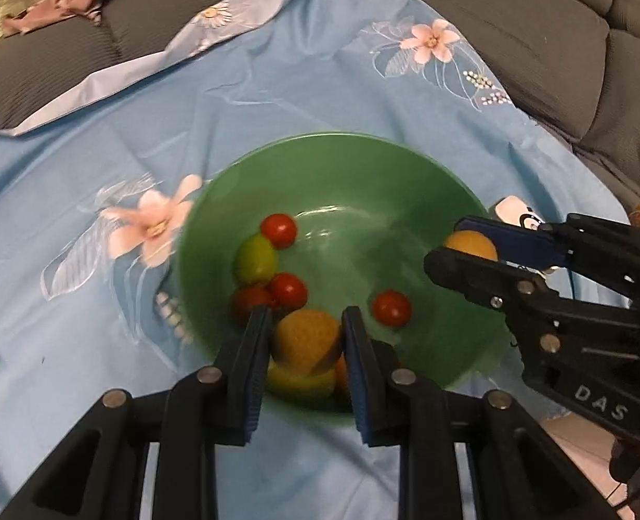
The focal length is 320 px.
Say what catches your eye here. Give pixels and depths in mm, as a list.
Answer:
- tan round fruit (307,337): 104 mm
- green bowl (362,176): 255 mm
- grey sofa (518,0): 403 mm

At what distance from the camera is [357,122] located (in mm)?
377

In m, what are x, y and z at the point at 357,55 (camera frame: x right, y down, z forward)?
(0.071, -0.362, 0.481)

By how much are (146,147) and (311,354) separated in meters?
0.337

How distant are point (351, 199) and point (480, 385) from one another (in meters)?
0.187

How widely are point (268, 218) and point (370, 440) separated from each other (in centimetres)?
20.7

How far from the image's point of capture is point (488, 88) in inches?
16.39

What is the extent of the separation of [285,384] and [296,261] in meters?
0.120

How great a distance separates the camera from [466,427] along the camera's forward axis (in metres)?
0.065

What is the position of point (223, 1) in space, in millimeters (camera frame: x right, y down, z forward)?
(-158, -422, 378)

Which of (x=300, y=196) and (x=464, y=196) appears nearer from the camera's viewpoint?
(x=464, y=196)

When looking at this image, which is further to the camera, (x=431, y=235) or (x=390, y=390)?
(x=431, y=235)

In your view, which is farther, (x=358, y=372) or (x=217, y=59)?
(x=217, y=59)

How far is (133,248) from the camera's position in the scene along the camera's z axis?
0.223 meters

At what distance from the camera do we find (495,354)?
0.151 m

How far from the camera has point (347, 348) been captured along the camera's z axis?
10.2 cm

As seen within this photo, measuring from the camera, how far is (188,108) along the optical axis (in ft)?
1.193

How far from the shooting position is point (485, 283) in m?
0.109
